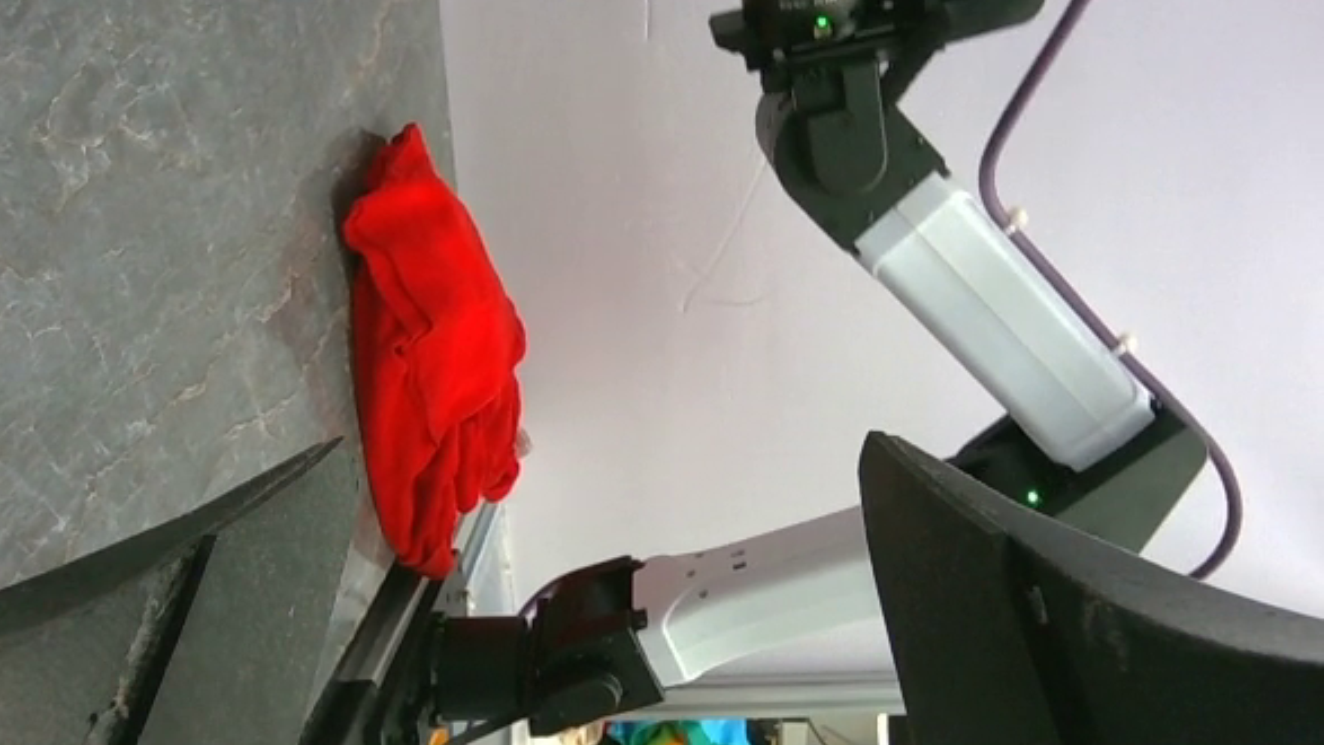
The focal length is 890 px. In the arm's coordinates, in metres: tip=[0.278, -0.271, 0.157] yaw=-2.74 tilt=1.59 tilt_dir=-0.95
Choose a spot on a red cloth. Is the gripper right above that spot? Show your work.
Red cloth: pixel (438, 346)
Spot straight below the gripper: left of the picture
Error right in the picture ~ 0.174 m
Error up in the picture ~ 0.272 m
Picture right, in the arm's axes = (cos(yaw), sin(yaw)) = (cos(-2.74), sin(-2.74)) = (-0.920, -0.391)
Picture up, in the arm's axes = (-sin(yaw), cos(yaw)) = (0.391, -0.920)
Move = error right * picture right + error up * picture up = 0.174 * (-0.920, -0.391) + 0.272 * (0.391, -0.920) = (-0.054, -0.318) m
Goal = tip + move = (0.278, -0.271) + (-0.054, -0.318) = (0.224, -0.589) m
Distance to move = sqrt((-0.054)**2 + (-0.318)**2) = 0.323 m
Lined up (within 0.02 m)? 0.323 >= 0.02, so no
